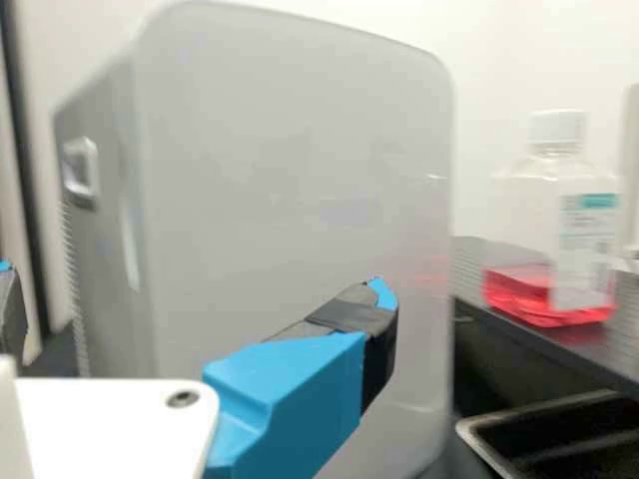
estimated depth of the surface at (325, 147): 11.8 in
the surface at (250, 49) depth estimate: 10.3 in
depth reading for the surface at (366, 129): 12.5 in
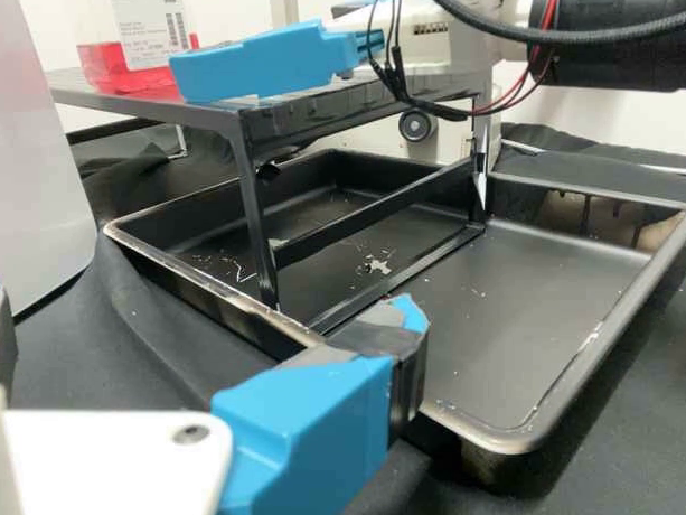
estimated depth of the surface at (388, 186): 22.0 in
the surface at (479, 247) depth estimate: 17.3 in
depth reading for the surface at (64, 329): 14.8 in
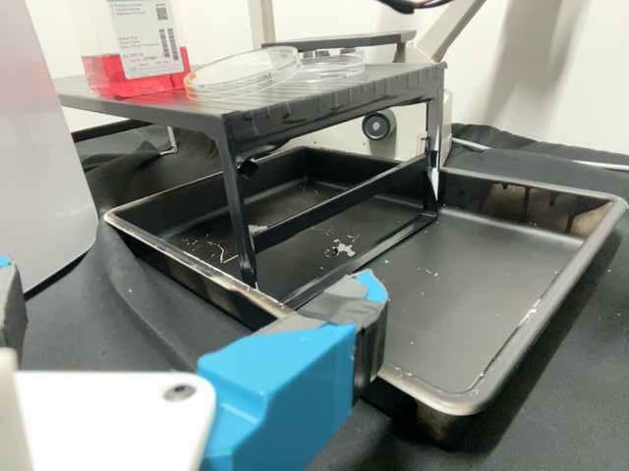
estimated depth of the surface at (35, 60): 15.1 in
the surface at (391, 81) depth estimate: 13.9 in
depth reading for the surface at (574, 55): 24.0 in
